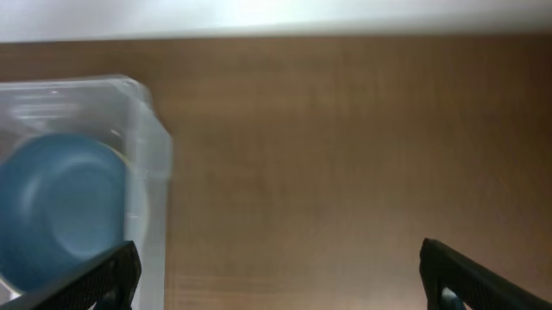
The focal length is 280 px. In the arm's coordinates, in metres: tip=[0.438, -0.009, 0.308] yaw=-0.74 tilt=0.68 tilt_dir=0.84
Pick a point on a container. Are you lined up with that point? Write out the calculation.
Container: at (97, 107)
Going straight down, the gripper lands at: (275, 233)
Gap right in the picture ~ -0.224 m
Gap up in the picture ~ 0.153 m
Picture right, in the arm's axes = (cos(yaw), sin(yaw)) = (cos(-0.74), sin(-0.74)) = (0.738, -0.674)
Picture up, in the arm's axes = (-sin(yaw), cos(yaw)) = (0.674, 0.738)
Move = gap right * picture right + gap up * picture up = -0.224 * (0.738, -0.674) + 0.153 * (0.674, 0.738) = (-0.062, 0.264) m
Target = tip + move = (0.438, -0.009) + (-0.062, 0.264) = (0.376, 0.255) m
Length of the move = sqrt((-0.062)**2 + 0.264**2) = 0.271 m
Lined up (within 0.02 m)? 0.271 >= 0.02, so no
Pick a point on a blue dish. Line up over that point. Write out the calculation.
Blue dish: at (64, 172)
Going straight down, the gripper lands at: (275, 233)
Gap right in the picture ~ -0.296 m
Gap up in the picture ~ 0.081 m
Picture right, in the arm's axes = (cos(yaw), sin(yaw)) = (cos(-0.74), sin(-0.74)) = (0.738, -0.674)
Picture up, in the arm's axes = (-sin(yaw), cos(yaw)) = (0.674, 0.738)
Move = gap right * picture right + gap up * picture up = -0.296 * (0.738, -0.674) + 0.081 * (0.674, 0.738) = (-0.164, 0.259) m
Target = tip + move = (0.438, -0.009) + (-0.164, 0.259) = (0.274, 0.250) m
Length of the move = sqrt((-0.164)**2 + 0.259**2) = 0.307 m
Already lined up (within 0.02 m)? 0.307 >= 0.02, so no
